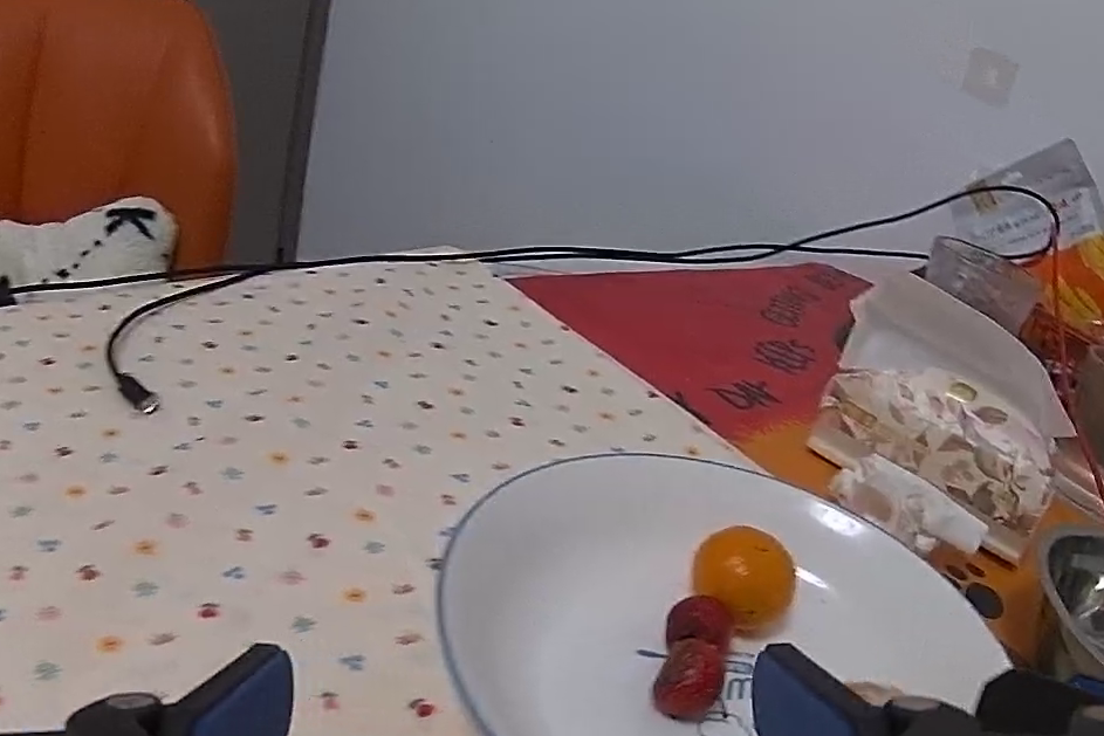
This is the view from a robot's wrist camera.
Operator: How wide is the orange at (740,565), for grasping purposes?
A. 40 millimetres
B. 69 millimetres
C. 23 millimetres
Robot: A
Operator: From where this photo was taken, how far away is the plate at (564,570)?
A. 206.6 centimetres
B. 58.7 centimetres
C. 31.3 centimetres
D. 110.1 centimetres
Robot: C
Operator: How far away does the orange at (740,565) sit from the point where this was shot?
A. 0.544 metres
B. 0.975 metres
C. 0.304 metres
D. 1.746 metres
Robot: C
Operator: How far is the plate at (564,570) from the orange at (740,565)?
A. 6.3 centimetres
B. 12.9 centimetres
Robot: A
